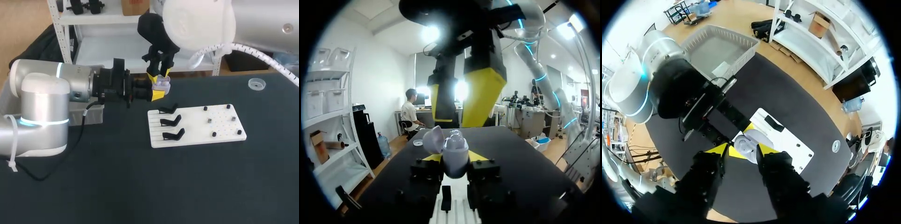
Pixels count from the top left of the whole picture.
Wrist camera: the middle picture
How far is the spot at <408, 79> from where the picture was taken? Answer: 9.0 ft
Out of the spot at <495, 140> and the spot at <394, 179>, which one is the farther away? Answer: The spot at <495, 140>
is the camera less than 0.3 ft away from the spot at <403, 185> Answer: No
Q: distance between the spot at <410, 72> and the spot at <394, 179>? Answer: 10.3 ft
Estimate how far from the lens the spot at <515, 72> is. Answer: 8.3 ft
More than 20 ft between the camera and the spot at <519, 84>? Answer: No
